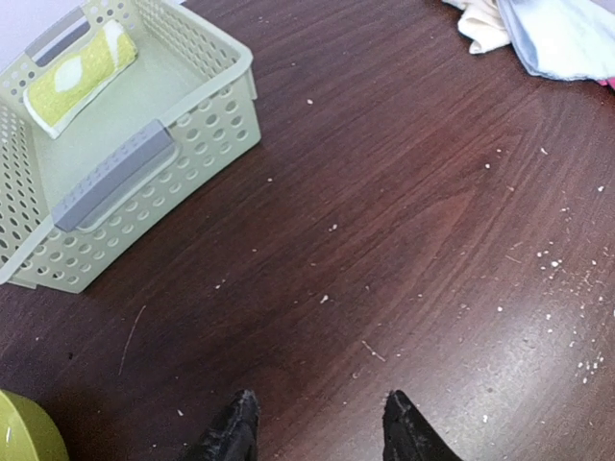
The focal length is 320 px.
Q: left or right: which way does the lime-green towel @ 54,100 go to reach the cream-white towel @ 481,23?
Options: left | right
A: right
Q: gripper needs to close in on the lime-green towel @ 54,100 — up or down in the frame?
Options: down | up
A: up
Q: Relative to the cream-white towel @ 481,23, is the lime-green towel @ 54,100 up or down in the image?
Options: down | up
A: down
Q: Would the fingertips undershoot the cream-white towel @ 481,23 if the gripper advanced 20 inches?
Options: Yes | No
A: No
